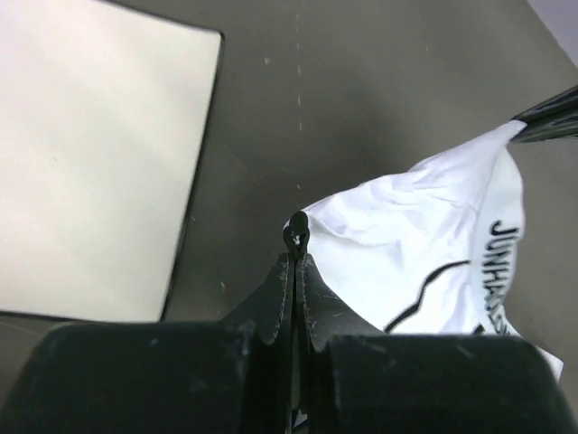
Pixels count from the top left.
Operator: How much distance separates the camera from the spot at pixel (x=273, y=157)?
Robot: 11.3 inches
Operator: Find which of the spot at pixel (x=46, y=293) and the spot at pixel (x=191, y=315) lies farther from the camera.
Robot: the spot at pixel (x=191, y=315)
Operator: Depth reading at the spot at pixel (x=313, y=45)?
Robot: 12.3 inches
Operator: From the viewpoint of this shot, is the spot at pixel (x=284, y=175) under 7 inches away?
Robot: no
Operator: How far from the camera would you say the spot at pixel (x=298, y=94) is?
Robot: 11.8 inches
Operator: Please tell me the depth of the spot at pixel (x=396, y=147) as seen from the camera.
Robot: 12.9 inches
